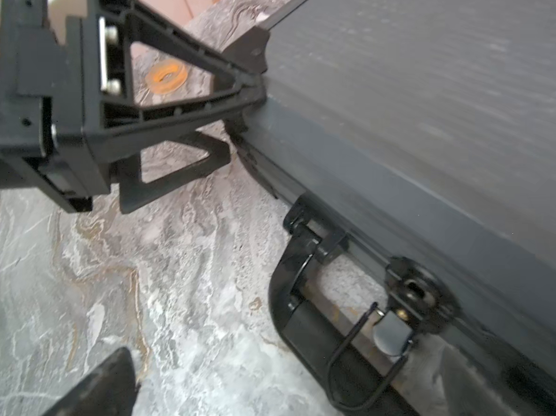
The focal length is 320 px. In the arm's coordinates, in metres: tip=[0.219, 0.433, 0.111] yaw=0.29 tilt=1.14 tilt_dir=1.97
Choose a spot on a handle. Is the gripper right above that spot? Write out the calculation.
Handle: at (347, 372)
Where the gripper would land: (330, 398)
Offset right in the picture ≈ 0.010 m
Offset up in the picture ≈ 0.009 m
Picture right, in the arm's axes = (cos(yaw), sin(yaw)) = (cos(0.29), sin(0.29)) = (0.958, 0.286)
Picture up, in the arm's axes = (-sin(yaw), cos(yaw)) = (-0.286, 0.958)
Move = offset right × picture right + offset up × picture up = 0.010 × (0.958, 0.286) + 0.009 × (-0.286, 0.958) = (0.007, 0.011) m
New position = tip + move = (0.219, 0.433) + (0.007, 0.011) = (0.226, 0.444) m
Length of the move = √(0.007² + 0.011²) = 0.013 m
Lined up (within 0.02 m)? 0.013 < 0.02, so yes
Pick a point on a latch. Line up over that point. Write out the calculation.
Latch: at (415, 293)
Where the gripper would land: (330, 398)
Offset right in the picture ≈ 0.045 m
Offset up in the picture ≈ 0.031 m
Picture right, in the arm's axes = (cos(yaw), sin(yaw)) = (cos(0.29), sin(0.29)) = (0.958, 0.286)
Picture up, in the arm's axes = (-sin(yaw), cos(yaw)) = (-0.286, 0.958)
Move = offset right × picture right + offset up × picture up = 0.045 × (0.958, 0.286) + 0.031 × (-0.286, 0.958) = (0.034, 0.043) m
New position = tip + move = (0.219, 0.433) + (0.034, 0.043) = (0.253, 0.476) m
Length of the move = √(0.034² + 0.043²) = 0.055 m
Lined up before the move (within 0.02 m)? 0.055 ≥ 0.02, so no
